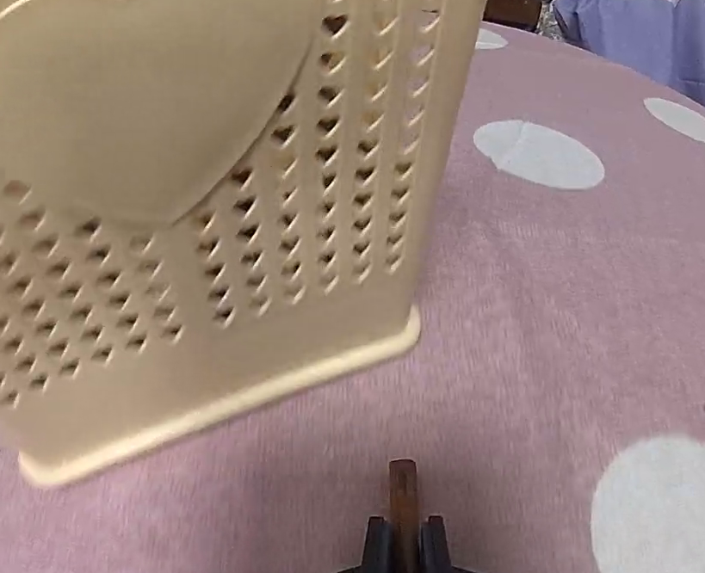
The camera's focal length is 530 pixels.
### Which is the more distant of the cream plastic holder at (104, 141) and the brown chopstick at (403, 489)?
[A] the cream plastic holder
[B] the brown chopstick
[B]

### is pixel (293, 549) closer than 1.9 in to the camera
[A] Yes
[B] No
[B]

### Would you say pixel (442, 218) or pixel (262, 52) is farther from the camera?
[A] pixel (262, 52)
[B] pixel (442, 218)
[B]

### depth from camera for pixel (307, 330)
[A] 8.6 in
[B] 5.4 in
[B]

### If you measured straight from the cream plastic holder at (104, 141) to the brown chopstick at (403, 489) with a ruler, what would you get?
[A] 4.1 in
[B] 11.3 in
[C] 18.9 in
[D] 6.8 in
[A]

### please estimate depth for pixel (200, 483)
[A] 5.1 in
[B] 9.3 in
[A]

